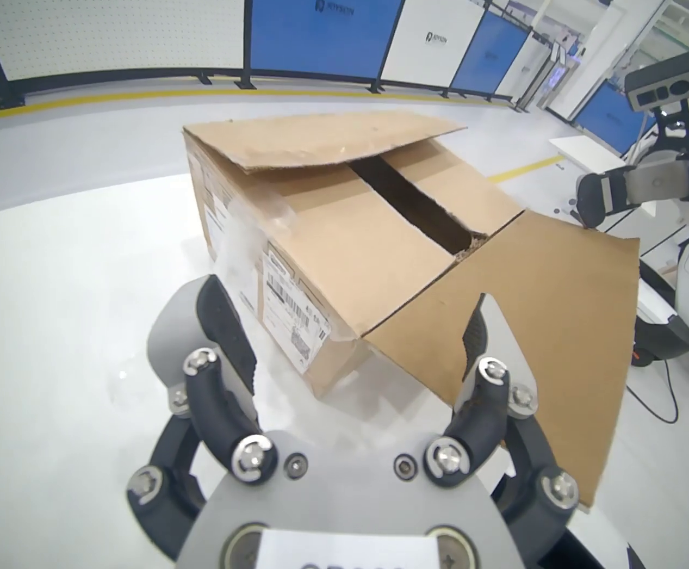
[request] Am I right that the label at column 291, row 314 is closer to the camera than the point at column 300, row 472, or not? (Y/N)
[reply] N
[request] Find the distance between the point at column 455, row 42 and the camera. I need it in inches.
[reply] Approximately 115.2 inches
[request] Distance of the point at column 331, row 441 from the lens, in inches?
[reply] Approximately 9.9 inches
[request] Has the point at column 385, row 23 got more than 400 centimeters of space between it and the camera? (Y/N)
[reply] N
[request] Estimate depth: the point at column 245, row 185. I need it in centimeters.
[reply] Approximately 19.6 centimeters
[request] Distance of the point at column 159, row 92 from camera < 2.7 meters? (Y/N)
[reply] Y
